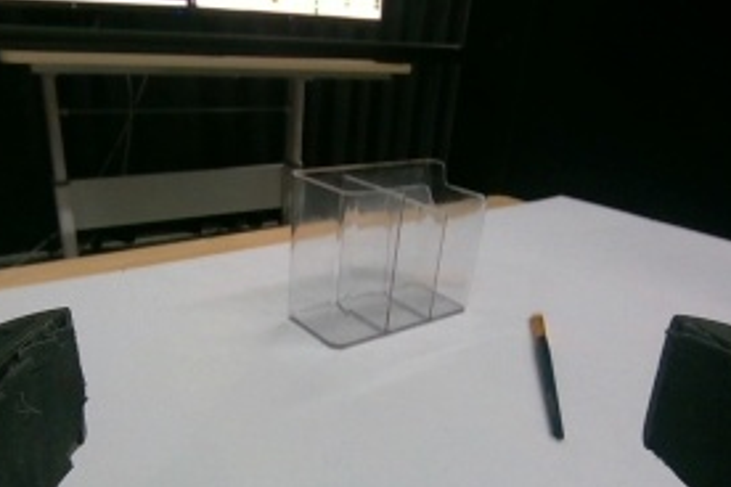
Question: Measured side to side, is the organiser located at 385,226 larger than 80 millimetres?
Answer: yes

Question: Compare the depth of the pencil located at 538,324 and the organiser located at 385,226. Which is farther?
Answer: Farther: the pencil

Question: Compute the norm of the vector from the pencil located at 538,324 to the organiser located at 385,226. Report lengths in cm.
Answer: Straight line: 14.6 centimetres.

